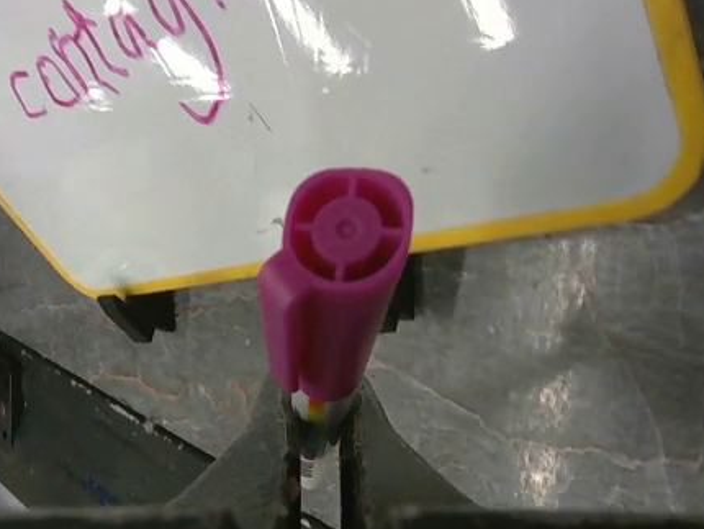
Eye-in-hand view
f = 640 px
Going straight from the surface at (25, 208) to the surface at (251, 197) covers 147 millimetres.
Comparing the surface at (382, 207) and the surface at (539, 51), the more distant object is the surface at (539, 51).
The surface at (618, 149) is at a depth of 147 millimetres.
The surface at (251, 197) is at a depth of 218 millimetres.
